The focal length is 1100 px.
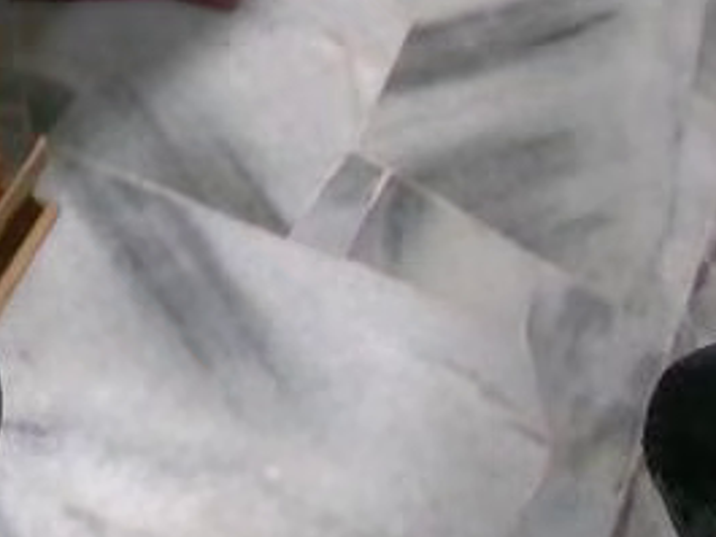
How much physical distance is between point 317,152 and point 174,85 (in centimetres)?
15.8

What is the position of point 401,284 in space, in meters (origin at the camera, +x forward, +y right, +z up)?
(1.012, 0.037, -0.016)

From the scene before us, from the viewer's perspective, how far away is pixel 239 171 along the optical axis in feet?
3.409

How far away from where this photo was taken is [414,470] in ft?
2.975

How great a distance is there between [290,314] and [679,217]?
17.47 inches

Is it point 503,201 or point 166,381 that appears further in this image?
point 503,201

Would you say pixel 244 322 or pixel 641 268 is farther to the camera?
pixel 641 268

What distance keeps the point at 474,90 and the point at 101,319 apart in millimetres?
499

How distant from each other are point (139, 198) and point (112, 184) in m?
0.029

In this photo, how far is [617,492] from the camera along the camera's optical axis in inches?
37.43

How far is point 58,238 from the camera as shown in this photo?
0.940 metres

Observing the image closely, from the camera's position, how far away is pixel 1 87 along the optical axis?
3.351 ft

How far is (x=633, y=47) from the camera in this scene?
1.308 metres

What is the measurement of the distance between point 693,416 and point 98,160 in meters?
0.948

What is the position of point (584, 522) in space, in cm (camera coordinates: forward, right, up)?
(92.5, 18.7, -21.3)

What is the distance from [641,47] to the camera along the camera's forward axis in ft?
4.305

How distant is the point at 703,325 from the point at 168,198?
1.719 ft

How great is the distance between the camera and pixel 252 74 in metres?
1.119

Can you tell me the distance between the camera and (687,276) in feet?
3.661

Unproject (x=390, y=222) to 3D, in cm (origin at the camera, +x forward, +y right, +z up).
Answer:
(105.1, 2.9, 4.2)

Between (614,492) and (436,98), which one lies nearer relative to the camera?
(614,492)
